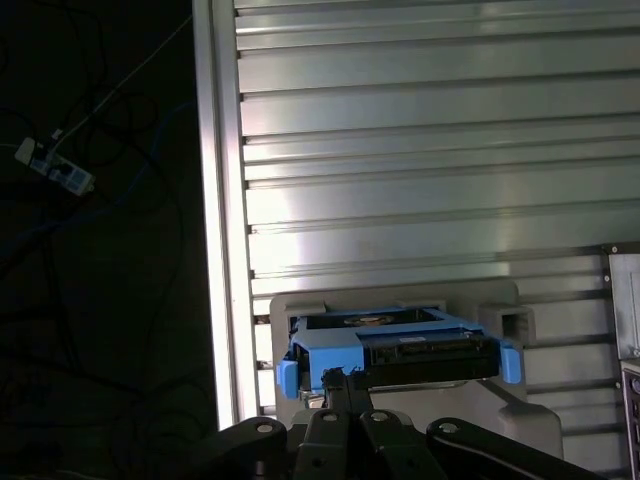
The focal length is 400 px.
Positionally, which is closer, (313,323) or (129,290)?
(313,323)

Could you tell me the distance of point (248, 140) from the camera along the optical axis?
0.352 metres

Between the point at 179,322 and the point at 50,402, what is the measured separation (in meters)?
0.431

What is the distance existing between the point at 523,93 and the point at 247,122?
0.825ft

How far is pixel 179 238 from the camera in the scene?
1.139 metres

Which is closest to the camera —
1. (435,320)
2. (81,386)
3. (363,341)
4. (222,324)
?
(363,341)

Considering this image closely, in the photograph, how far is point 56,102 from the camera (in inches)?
44.88

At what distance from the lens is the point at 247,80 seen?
353 mm

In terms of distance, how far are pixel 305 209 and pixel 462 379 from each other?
20.2cm

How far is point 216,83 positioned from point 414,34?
185 millimetres

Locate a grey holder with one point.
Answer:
[500,420]

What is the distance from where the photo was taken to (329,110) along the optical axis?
353 mm

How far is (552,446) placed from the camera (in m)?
0.201

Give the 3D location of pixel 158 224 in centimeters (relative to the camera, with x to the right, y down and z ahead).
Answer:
(-46.5, -5.9, 113.9)

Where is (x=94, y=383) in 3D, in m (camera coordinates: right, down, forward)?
(-0.643, 0.396, 1.118)

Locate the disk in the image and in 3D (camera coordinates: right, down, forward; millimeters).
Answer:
(420, 350), at (50, 52, 195)

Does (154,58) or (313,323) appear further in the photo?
(154,58)

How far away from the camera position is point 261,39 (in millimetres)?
354

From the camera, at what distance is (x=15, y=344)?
1115 mm
